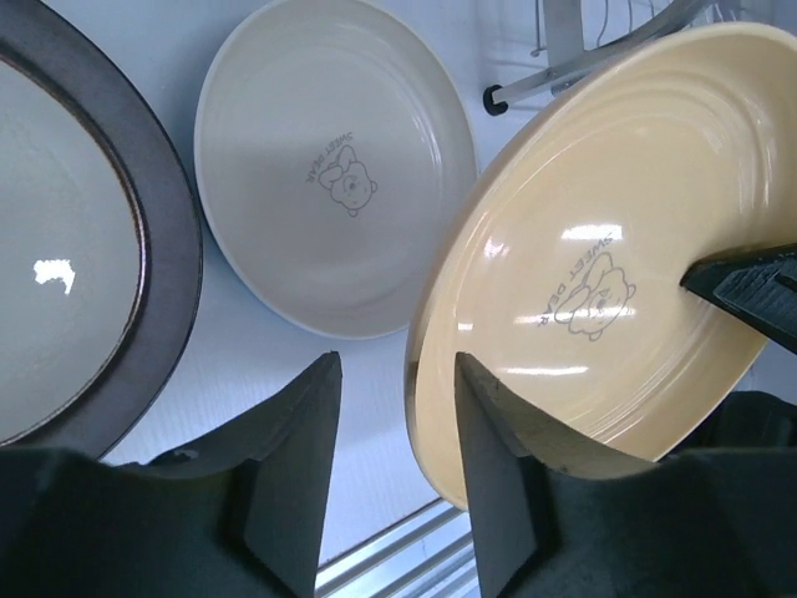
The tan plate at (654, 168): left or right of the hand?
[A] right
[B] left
[A] right
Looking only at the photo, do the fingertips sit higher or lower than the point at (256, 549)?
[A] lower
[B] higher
[B] higher
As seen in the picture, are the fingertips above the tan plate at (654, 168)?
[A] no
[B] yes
[A] no
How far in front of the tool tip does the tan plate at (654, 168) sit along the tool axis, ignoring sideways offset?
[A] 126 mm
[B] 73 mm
[B] 73 mm
